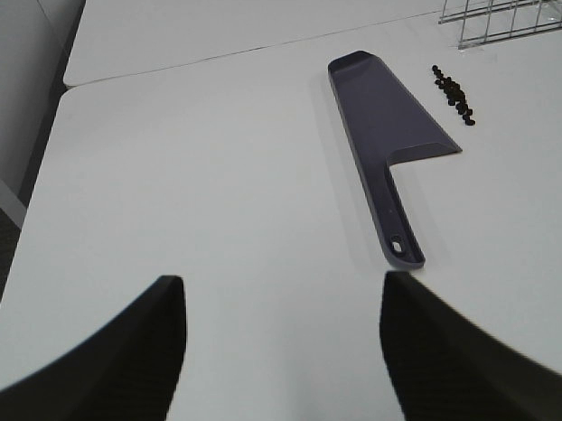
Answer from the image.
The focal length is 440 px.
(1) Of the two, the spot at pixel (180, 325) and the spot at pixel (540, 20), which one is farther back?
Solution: spot at pixel (540, 20)
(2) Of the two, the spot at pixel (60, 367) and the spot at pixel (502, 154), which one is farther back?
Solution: spot at pixel (502, 154)
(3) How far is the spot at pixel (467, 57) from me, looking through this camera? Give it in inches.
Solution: 22.7
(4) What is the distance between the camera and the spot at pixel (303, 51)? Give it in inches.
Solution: 25.1
